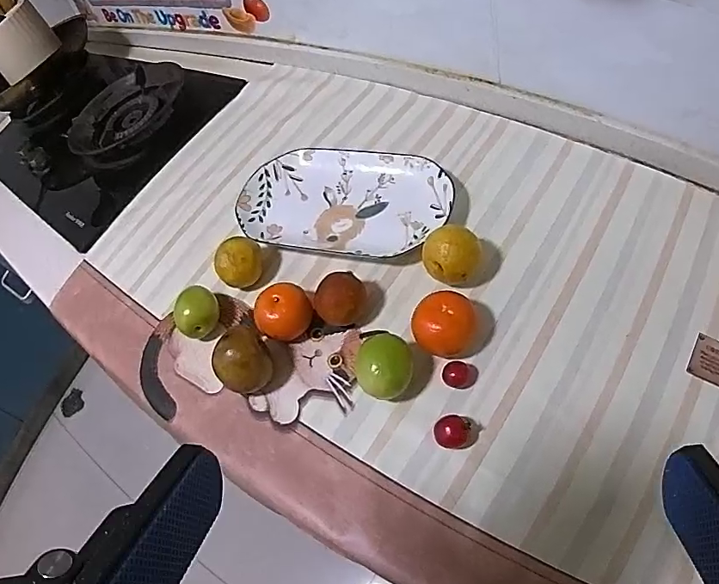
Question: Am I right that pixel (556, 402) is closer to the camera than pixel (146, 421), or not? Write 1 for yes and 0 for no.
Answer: 1

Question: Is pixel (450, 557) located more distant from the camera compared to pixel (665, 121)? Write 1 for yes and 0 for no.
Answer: 0

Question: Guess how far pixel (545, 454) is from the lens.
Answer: approx. 17.7 inches

